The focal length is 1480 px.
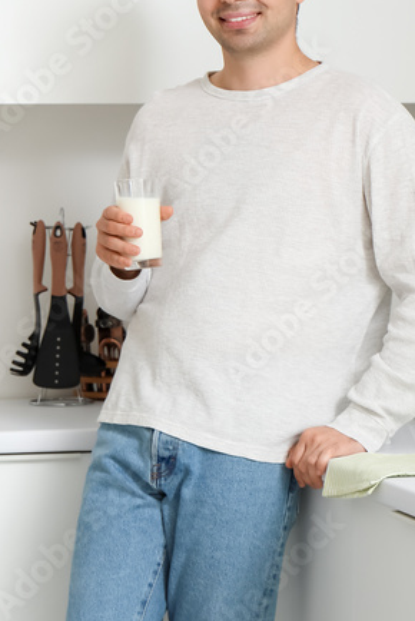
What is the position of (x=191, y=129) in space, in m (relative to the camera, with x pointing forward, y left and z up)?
(2.22, 0.02, 0.27)

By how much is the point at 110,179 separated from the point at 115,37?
42cm

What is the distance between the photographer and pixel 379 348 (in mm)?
2211

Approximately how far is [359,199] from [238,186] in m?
0.17

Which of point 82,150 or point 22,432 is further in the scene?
point 82,150

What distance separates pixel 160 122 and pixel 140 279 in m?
0.25

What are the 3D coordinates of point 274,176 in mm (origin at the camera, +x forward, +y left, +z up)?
(2125, -95, 191)

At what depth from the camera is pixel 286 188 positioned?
2115 mm

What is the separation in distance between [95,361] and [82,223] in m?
0.31

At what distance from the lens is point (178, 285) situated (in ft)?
7.09

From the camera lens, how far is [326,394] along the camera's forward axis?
6.99ft

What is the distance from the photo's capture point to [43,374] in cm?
274

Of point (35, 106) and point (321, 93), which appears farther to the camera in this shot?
point (35, 106)

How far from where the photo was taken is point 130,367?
2.20 meters

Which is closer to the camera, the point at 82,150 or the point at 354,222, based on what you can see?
the point at 354,222

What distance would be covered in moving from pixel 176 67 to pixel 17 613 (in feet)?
3.28

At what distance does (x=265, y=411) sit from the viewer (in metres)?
2.10

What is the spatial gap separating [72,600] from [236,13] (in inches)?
34.9

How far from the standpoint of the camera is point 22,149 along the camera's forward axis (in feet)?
9.65

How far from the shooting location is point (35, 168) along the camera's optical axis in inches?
116

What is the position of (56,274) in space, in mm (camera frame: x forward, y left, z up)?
(2825, 289, 70)
